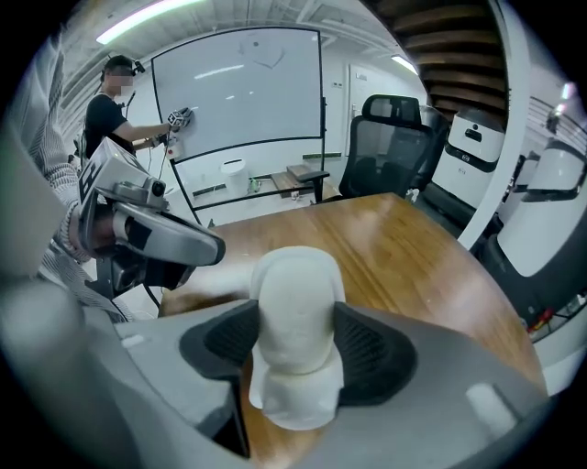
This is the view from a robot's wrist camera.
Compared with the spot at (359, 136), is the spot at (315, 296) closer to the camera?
yes

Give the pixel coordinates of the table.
(412, 256)

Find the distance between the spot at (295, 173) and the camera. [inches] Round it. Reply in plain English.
Seen from the camera, the spot at (295, 173) lies at a depth of 86 inches.

